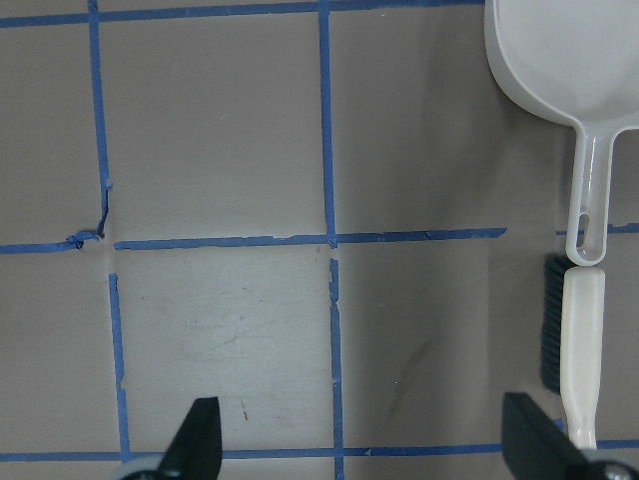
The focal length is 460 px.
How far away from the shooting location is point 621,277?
49.3 centimetres

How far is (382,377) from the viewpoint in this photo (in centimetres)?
50.8

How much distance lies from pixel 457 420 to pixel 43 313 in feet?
1.55

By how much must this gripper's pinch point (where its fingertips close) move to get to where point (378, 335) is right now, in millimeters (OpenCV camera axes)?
(49, 44, 344)

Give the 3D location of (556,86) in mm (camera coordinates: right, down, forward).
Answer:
(241, -159, 475)

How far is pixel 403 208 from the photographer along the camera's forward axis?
0.49 metres

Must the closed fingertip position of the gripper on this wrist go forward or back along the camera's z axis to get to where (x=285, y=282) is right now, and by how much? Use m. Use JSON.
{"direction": "forward", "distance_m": 0.341}

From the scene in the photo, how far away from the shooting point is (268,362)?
1.671ft

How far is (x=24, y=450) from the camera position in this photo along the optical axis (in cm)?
52.4

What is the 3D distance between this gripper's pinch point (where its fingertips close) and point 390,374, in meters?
0.36

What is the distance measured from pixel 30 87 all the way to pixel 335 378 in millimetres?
452

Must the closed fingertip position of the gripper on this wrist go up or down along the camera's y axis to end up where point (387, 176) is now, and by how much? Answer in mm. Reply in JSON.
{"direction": "up", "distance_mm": 126}

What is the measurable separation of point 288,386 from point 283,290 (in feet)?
0.35

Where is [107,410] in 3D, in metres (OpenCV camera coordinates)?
(-0.241, 0.189, 0.518)

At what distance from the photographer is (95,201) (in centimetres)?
49.8

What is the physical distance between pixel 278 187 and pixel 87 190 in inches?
8.08

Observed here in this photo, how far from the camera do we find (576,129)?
1.385 ft

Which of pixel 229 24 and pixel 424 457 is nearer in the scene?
pixel 229 24

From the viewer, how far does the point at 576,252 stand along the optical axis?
41.4cm

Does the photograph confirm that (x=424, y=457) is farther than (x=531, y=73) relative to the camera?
Yes

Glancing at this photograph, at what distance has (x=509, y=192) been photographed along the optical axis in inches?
19.22

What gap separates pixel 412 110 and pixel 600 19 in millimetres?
209

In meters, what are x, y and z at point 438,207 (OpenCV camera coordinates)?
(0.124, -0.036, 0.491)

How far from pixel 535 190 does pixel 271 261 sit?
11.42 inches
